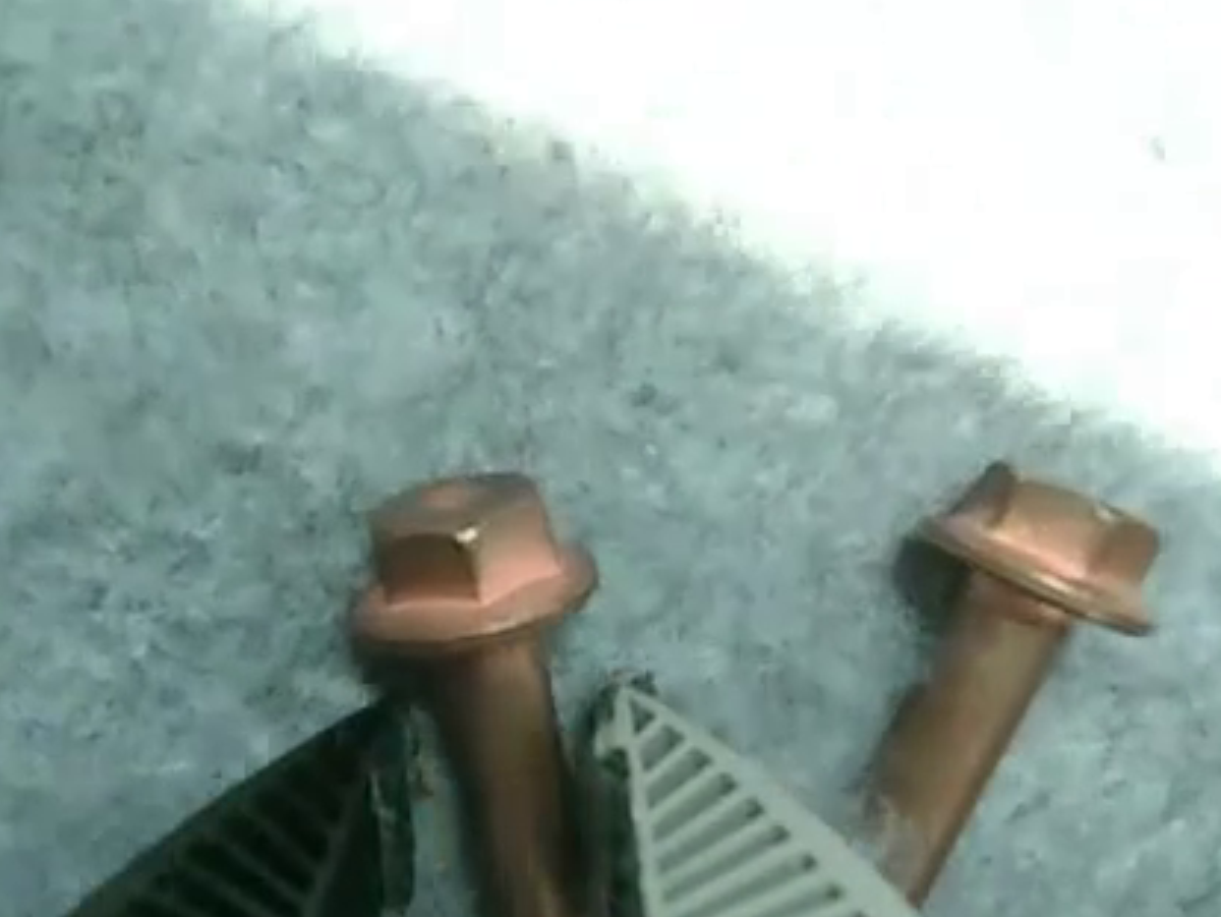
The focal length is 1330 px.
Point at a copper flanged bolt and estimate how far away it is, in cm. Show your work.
Pixel: (1057, 558)
Edge pixels: (874, 770), (1097, 503)
Size in the image = √((1097 - 874)² + (770 - 503)²) = 348 px
True size ≈ 3.0 cm
Distance from the camera = focal length × true size / size in the image = 1330 × 3.0 / 348 = 11.5 cm
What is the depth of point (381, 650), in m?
0.11
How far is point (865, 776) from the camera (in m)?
0.13
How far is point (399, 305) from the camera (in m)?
0.11
